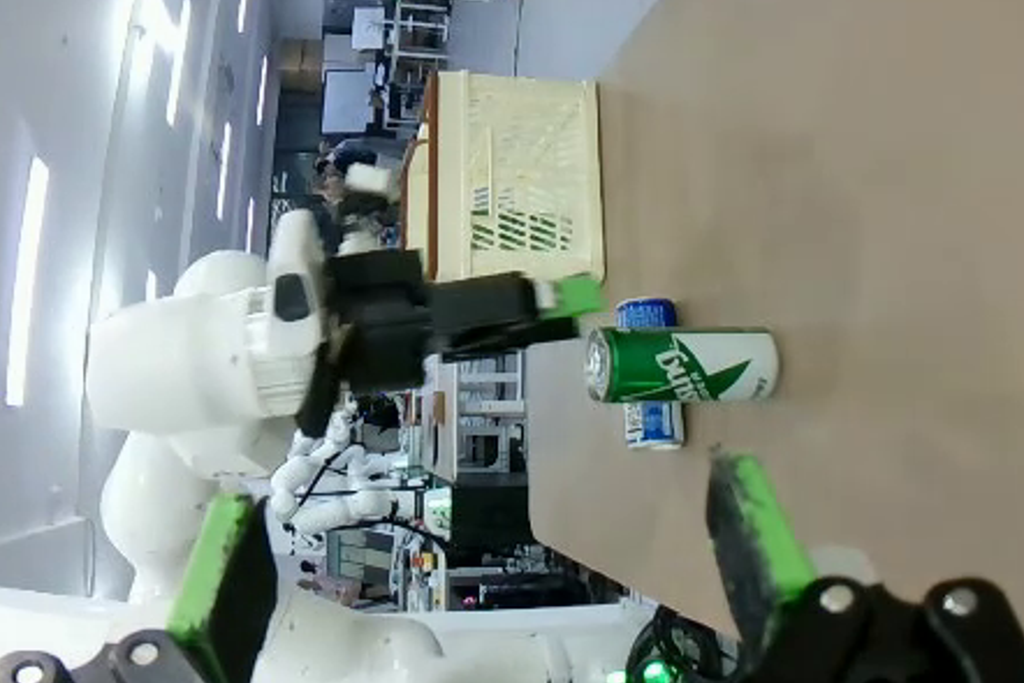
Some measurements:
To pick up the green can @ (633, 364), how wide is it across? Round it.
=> 0.05 m
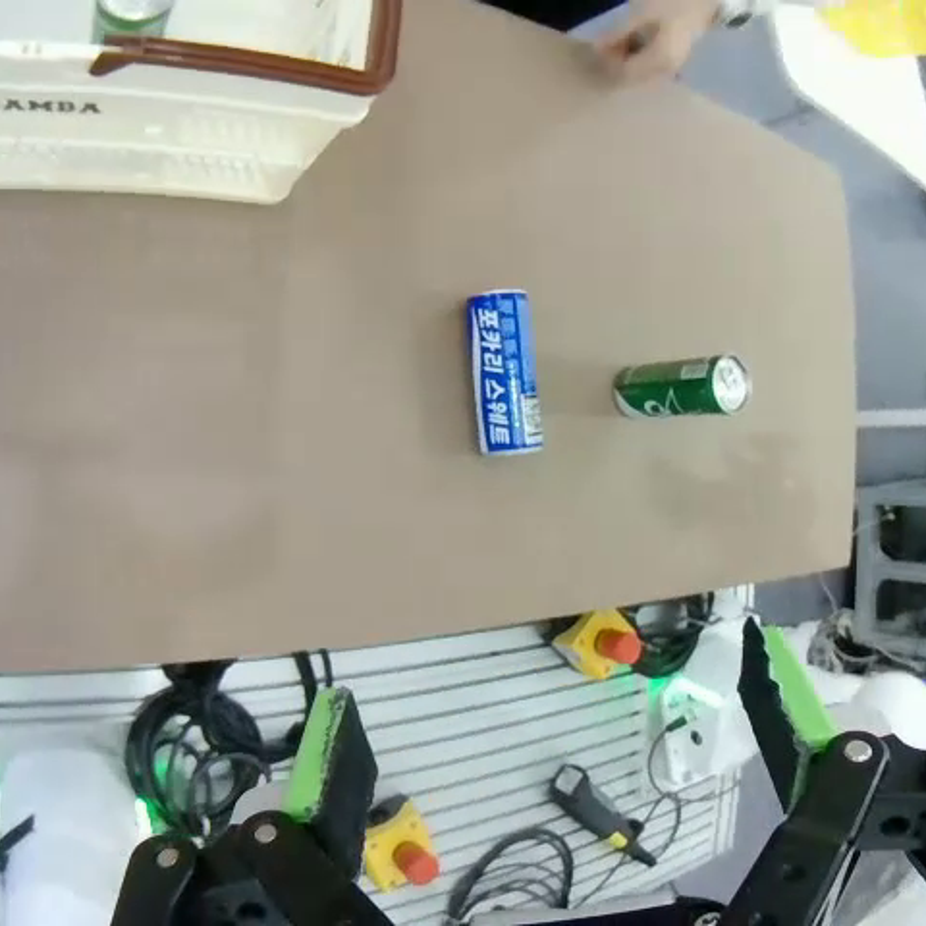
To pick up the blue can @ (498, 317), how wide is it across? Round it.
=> 0.05 m
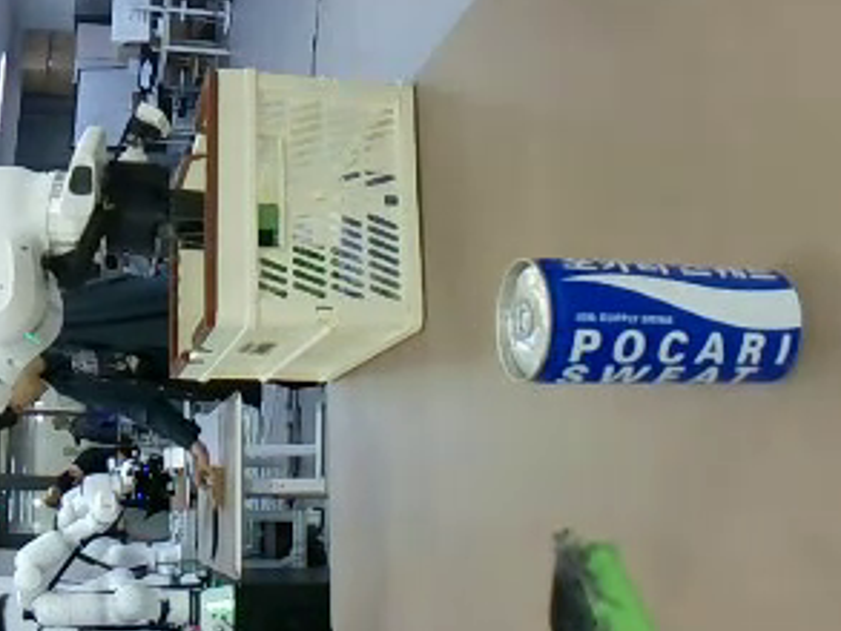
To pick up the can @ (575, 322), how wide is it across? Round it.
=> 0.05 m
